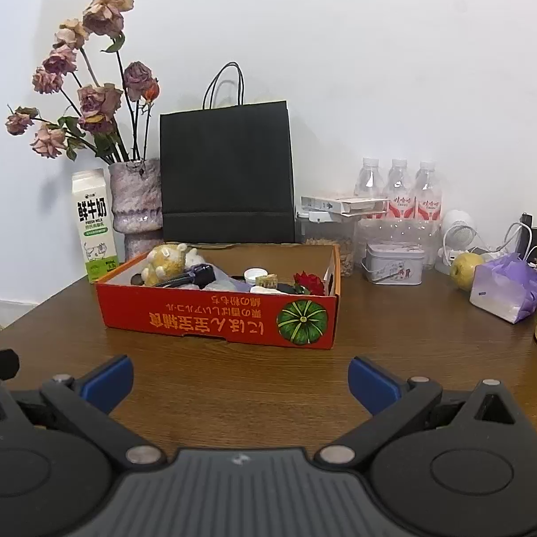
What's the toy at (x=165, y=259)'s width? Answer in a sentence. It measures about 5.2 cm.
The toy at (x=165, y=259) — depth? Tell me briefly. Around 49.3 cm.
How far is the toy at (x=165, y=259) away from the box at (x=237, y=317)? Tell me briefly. Estimated: 16.9 cm.
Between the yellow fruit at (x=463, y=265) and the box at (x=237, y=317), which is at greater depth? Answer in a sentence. I think the yellow fruit.
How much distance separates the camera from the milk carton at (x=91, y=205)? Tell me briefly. Estimated at 60.1 cm.
